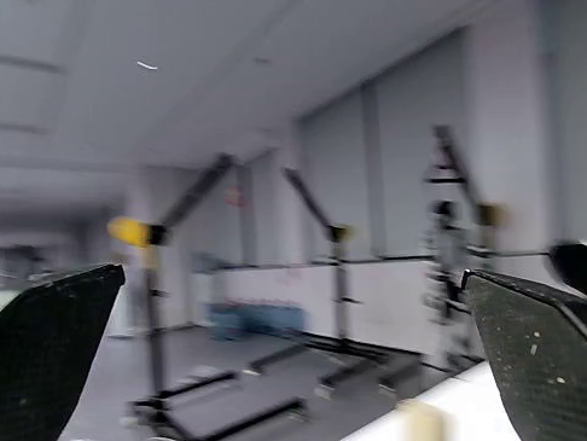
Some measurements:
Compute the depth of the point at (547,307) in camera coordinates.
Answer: 2.5in.
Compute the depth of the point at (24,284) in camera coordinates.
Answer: 2.7in.
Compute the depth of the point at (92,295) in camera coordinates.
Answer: 3.2in.
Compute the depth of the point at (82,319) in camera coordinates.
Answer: 3.1in.
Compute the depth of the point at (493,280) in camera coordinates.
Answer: 3.2in.
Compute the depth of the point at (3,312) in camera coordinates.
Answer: 2.3in.
